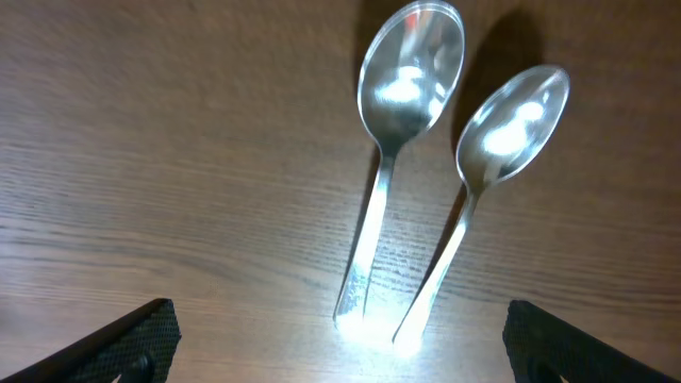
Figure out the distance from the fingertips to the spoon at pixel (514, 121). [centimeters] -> Around 11.5 centimeters to the spoon at pixel (514, 121).
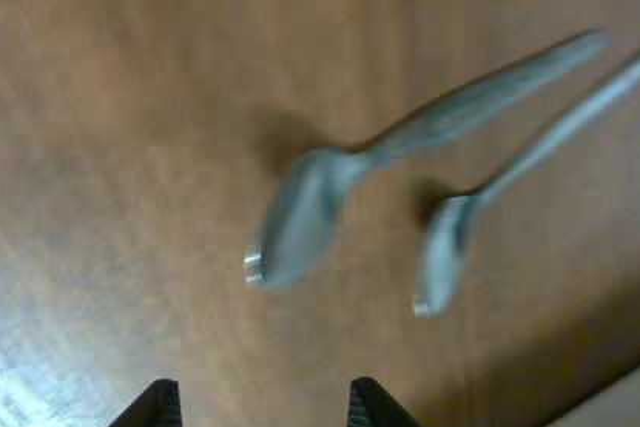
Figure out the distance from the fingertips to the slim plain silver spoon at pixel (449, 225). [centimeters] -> Around 8.6 centimeters to the slim plain silver spoon at pixel (449, 225).
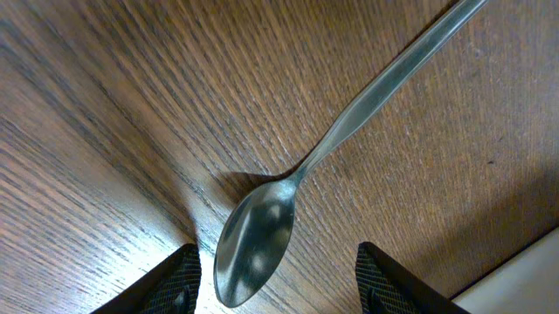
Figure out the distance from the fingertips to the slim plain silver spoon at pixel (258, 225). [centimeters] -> Around 1.3 centimeters to the slim plain silver spoon at pixel (258, 225).
